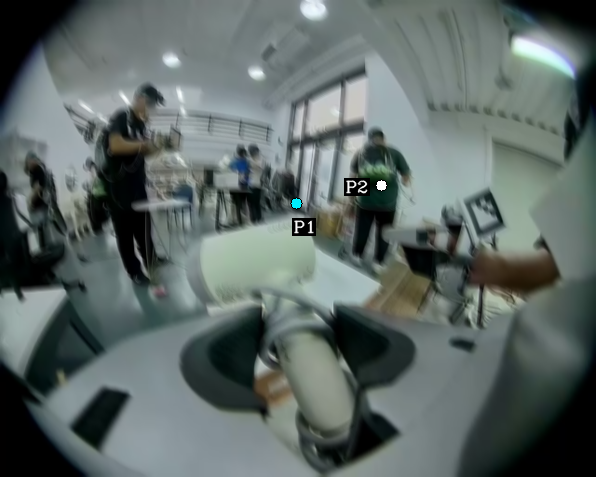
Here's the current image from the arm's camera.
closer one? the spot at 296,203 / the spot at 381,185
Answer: spot at 381,185
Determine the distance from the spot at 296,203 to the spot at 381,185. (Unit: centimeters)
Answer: 377
